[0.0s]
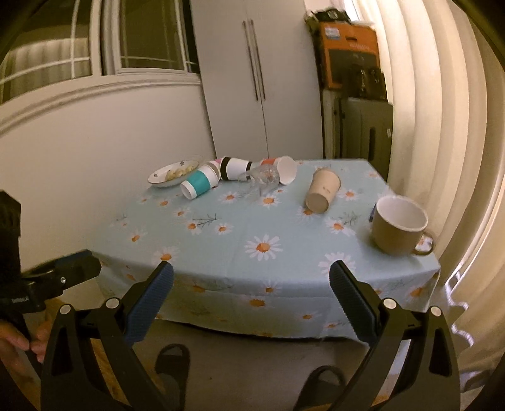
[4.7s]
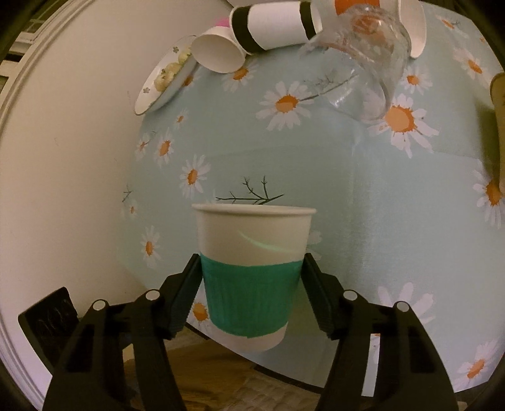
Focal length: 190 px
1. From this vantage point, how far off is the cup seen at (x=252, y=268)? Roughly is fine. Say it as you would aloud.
nine centimetres
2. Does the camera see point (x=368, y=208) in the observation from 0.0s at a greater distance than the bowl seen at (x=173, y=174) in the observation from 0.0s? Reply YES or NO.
NO
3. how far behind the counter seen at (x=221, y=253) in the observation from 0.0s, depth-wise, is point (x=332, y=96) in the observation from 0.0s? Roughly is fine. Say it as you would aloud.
eighty centimetres
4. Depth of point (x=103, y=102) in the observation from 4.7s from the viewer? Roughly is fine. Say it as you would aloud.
forty-four centimetres
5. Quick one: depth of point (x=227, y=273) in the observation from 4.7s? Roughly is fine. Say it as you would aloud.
nine centimetres
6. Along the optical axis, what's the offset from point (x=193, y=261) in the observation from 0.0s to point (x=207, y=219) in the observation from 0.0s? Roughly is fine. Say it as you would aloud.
eleven centimetres
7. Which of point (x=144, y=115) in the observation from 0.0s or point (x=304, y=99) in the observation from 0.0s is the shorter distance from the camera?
point (x=144, y=115) in the observation from 0.0s
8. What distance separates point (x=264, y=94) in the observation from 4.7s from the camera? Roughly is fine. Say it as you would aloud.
eighteen centimetres
